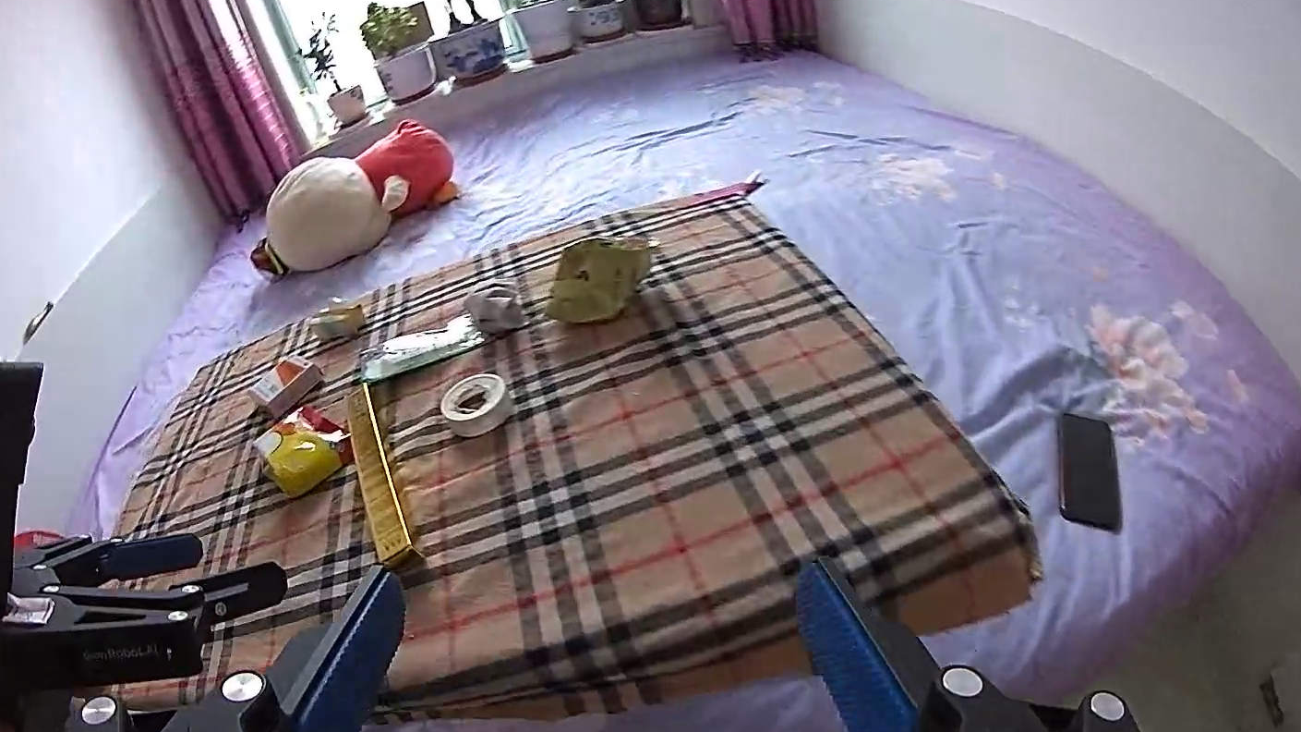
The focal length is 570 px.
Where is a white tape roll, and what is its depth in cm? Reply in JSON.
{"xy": [475, 403], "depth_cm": 32.3}
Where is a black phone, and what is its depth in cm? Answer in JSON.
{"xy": [1085, 440], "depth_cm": 46.7}
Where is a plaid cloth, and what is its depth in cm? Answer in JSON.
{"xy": [613, 549], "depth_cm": 23.3}
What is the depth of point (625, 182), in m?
1.124
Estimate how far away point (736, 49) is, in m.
1.624
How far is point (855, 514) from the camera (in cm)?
21.4
